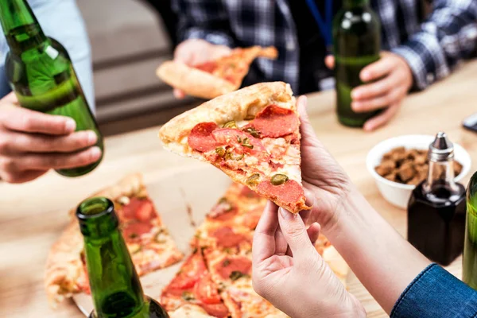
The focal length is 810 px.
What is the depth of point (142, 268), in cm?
87.1
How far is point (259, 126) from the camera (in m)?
0.79
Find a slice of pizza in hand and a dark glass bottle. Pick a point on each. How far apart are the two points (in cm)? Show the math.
Slice of pizza in hand: pixel (246, 141), depth ~ 76.6 cm
Dark glass bottle: pixel (438, 207), depth ~ 78.8 cm
Gap across the image ~ 19.7 cm
Depth gap = 78.8 - 76.6 = 2.2 cm
Total distance = sqrt(gap across the image**2 + depth gap**2) = sqrt(19.7**2 + 2.2**2) = 19.8 cm
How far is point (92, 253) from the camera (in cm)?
68.8
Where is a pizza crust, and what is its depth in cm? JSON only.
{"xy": [224, 112], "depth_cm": 80.1}
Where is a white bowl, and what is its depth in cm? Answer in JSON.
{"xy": [408, 142], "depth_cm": 94.2}
